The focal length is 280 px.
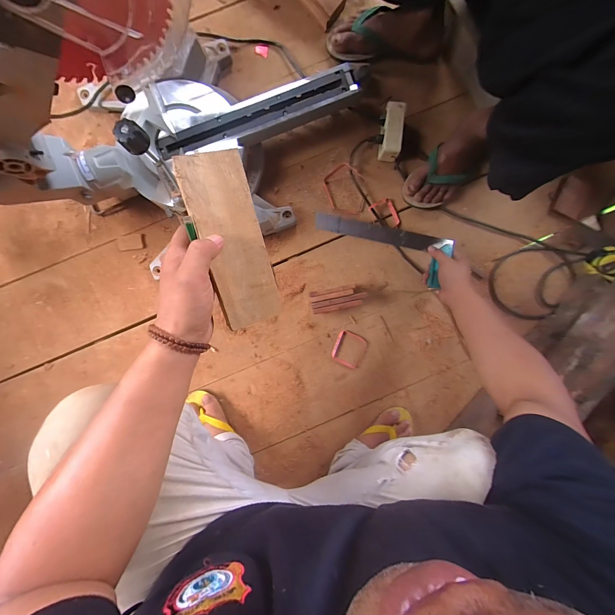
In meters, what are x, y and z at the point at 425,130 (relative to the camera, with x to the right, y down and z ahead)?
(0.290, -0.436, 0.688)

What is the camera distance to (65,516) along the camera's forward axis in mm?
218

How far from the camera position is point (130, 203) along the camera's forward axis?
618 mm

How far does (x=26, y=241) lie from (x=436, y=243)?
35.75 inches

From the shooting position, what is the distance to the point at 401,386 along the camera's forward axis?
2.226ft

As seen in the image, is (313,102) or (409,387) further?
(409,387)

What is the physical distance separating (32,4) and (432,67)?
714 millimetres

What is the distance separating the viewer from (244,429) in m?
0.66

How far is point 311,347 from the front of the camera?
2.168 feet

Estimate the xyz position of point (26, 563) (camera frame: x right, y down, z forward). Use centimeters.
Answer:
(-20.6, 18.8, 20.5)

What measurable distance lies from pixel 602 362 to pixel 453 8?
2.545ft

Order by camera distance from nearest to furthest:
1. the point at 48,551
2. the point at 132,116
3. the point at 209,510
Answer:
1. the point at 48,551
2. the point at 209,510
3. the point at 132,116

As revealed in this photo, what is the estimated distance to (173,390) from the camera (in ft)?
0.88

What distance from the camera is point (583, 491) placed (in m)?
0.22

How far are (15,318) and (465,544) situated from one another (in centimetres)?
90.6

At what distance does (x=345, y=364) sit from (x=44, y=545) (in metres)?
0.54

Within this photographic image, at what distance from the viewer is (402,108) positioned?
1.919ft

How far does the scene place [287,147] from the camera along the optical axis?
642 mm

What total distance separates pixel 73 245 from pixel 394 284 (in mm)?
757

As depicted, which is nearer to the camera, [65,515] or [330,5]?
[65,515]

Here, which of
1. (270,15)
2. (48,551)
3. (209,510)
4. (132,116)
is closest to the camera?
(48,551)

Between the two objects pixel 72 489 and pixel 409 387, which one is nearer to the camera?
pixel 72 489

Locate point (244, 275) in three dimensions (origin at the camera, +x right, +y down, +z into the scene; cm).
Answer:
(-6.6, -3.3, 29.4)
